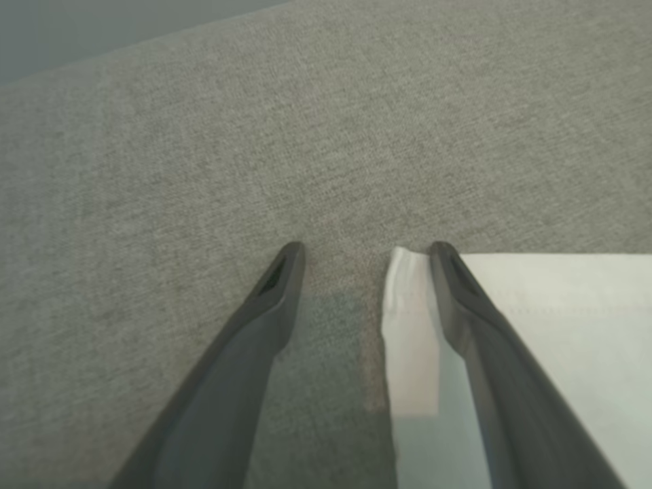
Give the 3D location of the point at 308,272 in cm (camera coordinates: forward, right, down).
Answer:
(9.7, -0.5, 0.8)

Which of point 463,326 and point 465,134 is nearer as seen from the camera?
point 463,326

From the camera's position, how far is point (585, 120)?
108 mm

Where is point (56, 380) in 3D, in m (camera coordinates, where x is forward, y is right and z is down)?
(0.092, -0.072, 0.037)

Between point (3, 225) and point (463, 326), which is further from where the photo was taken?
point (3, 225)

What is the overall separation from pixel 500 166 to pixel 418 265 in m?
0.045

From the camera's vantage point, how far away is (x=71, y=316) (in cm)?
9.7

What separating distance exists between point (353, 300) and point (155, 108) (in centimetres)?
9.6

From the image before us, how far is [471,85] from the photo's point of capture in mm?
114

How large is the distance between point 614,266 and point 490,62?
0.279 feet

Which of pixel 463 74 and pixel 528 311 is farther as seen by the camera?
pixel 463 74

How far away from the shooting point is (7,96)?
12.5 cm

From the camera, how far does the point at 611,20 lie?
12.4cm

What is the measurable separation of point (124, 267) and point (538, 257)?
123 millimetres

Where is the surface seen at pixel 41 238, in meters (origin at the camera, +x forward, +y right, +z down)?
(0.104, -0.086, -0.002)

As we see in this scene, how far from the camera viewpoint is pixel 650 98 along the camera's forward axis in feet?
0.359

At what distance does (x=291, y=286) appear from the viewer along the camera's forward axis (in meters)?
0.089

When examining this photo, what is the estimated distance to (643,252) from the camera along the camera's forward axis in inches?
3.69

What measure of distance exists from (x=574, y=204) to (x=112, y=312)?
0.144 metres

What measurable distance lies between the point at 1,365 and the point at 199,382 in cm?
7.0

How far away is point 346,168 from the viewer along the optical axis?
0.348 ft
